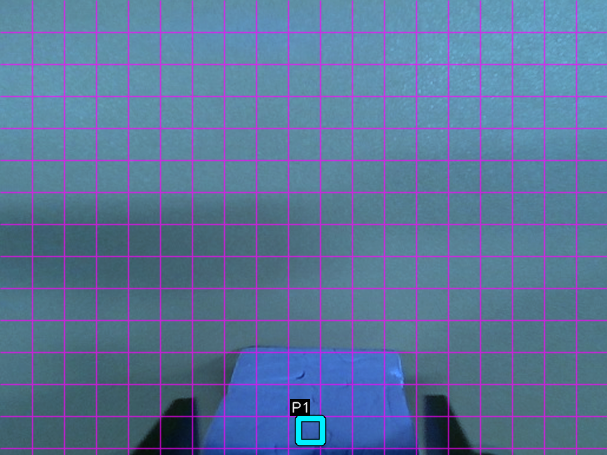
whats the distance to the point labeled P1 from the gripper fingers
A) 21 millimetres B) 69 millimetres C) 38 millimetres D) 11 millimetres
C) 38 millimetres
